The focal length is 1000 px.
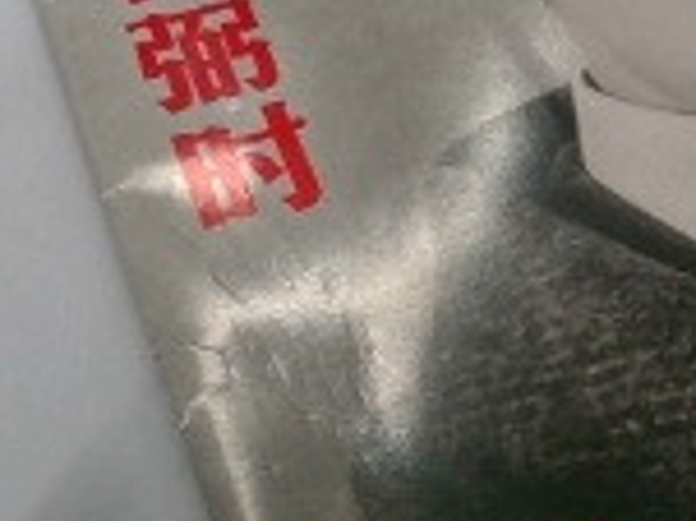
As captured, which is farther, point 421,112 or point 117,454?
point 421,112

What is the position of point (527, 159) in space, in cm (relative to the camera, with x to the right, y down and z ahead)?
(2.4, -1.4, 13.8)

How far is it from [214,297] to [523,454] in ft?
0.14

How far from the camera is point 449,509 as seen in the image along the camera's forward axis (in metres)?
0.11

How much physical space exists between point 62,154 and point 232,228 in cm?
2.7

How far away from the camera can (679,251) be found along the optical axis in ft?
0.43

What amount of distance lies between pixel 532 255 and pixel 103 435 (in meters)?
0.06

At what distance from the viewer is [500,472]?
4.57 inches

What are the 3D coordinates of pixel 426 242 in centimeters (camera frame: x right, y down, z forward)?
(1.0, -0.2, 13.2)

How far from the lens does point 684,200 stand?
13.7 cm

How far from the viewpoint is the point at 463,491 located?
0.377 ft

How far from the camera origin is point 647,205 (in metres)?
0.14

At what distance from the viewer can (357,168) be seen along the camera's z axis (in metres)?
0.14

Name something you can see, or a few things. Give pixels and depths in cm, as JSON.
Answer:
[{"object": "printed cover", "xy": [642, 352], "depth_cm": 12.4}]

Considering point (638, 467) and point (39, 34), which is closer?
point (638, 467)

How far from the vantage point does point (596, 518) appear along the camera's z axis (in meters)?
0.11

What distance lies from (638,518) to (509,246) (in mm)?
38
